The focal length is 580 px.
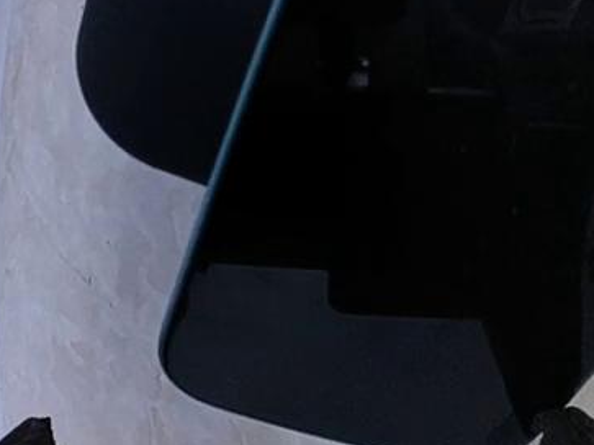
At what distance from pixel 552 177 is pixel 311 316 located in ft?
0.124

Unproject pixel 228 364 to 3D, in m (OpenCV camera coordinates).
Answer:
(-0.011, 0.022, 0.088)

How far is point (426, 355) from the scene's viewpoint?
0.271 ft

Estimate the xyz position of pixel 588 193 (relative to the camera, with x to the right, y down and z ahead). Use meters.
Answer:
(0.037, -0.003, 0.068)

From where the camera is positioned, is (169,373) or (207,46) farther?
(169,373)

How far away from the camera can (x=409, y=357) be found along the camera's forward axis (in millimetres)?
83

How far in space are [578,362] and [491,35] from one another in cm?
5.3

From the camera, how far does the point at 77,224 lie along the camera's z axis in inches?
8.49

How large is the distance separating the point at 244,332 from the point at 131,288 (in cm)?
12.5

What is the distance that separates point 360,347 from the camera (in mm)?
83

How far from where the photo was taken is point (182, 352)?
8.8 centimetres

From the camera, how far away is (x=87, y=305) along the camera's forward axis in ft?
0.722

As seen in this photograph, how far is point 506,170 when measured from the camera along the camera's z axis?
0.068 meters

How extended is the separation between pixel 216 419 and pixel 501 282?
131mm

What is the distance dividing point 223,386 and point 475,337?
4.0cm

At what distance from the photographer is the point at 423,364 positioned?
8.3cm

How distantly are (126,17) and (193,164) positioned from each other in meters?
0.022

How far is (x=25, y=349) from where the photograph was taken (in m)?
0.270

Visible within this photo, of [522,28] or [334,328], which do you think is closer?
[522,28]

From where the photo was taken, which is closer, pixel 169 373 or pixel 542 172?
pixel 542 172

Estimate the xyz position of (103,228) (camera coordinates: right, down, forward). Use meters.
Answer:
(-0.071, 0.003, 0.204)
